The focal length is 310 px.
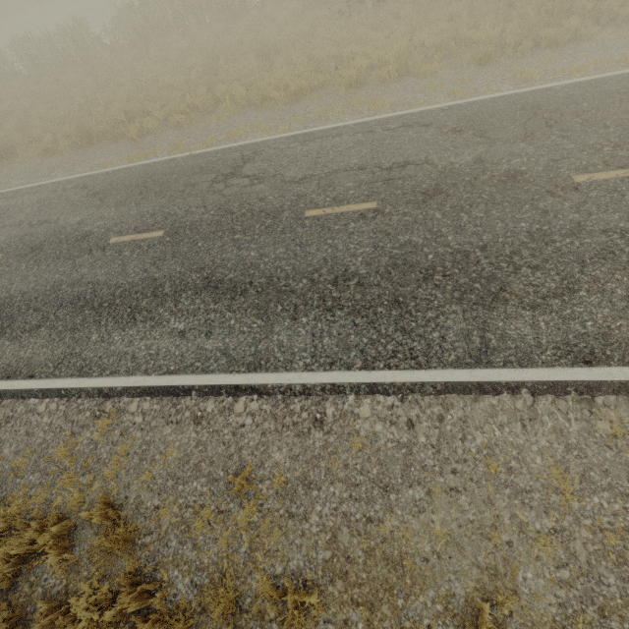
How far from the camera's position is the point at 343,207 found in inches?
259

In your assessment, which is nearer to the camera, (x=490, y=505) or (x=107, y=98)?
(x=490, y=505)

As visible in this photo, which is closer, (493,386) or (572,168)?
(493,386)

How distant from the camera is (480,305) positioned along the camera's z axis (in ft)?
15.8

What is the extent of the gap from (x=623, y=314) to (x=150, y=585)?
7098mm

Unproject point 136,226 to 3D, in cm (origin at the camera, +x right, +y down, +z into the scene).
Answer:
(-446, -220, 787)

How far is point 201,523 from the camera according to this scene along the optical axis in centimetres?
423

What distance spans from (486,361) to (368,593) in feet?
10.5

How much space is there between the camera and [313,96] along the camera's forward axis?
10.0 metres

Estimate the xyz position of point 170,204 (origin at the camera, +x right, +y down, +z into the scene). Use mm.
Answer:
(-3695, -2812, 8070)

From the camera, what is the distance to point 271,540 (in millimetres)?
3986

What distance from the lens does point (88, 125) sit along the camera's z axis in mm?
12359

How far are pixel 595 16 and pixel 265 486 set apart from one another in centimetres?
1432

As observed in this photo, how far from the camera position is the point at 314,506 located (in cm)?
408

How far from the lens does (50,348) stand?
6.36 m

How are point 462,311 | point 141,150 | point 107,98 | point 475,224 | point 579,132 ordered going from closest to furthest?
1. point 462,311
2. point 475,224
3. point 579,132
4. point 141,150
5. point 107,98

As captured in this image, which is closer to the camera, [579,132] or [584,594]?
[584,594]

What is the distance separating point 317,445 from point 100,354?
4536 mm

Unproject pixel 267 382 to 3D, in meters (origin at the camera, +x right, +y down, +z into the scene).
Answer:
(-0.74, 1.08, 4.99)

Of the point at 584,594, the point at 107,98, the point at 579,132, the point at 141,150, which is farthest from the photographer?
the point at 107,98

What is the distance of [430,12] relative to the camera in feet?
36.1

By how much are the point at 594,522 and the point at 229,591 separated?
4150 mm

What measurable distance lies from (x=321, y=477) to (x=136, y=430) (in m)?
3.21
